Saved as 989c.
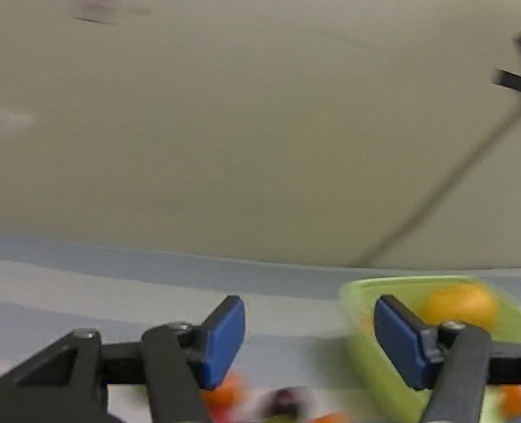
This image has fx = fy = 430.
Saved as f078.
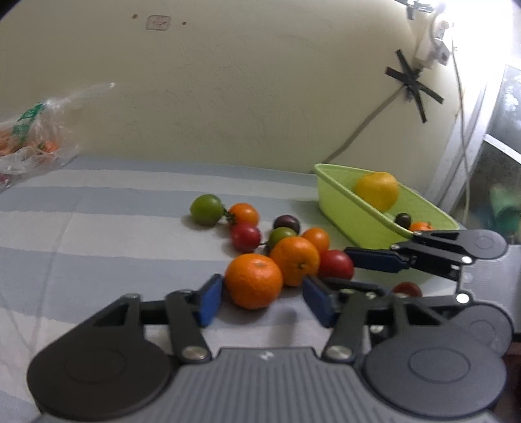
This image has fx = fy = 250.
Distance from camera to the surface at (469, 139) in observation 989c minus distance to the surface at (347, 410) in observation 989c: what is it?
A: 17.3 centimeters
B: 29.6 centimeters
A: 17.3 centimeters

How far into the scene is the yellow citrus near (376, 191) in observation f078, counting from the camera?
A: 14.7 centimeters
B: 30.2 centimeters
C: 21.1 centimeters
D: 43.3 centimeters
B: 30.2 centimeters

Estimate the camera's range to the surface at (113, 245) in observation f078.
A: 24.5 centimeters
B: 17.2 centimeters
B: 17.2 centimeters

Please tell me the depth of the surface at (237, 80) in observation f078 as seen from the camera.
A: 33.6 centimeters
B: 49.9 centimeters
A: 33.6 centimeters

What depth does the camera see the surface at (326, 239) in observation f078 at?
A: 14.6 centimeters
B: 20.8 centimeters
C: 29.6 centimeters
B: 20.8 centimeters

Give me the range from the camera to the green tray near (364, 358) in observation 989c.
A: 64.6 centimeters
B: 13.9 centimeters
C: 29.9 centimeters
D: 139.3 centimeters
C: 29.9 centimeters

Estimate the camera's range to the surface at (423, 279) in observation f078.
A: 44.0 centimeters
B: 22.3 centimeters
B: 22.3 centimeters

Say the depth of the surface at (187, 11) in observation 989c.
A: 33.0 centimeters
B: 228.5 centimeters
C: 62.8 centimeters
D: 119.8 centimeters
A: 33.0 centimeters

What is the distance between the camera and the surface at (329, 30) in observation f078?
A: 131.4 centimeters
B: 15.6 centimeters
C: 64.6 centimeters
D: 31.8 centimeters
D: 31.8 centimeters

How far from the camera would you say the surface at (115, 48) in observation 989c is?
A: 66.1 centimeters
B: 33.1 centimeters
B: 33.1 centimeters

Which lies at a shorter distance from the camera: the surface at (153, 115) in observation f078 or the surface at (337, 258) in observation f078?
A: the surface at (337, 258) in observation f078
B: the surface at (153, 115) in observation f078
A: the surface at (337, 258) in observation f078

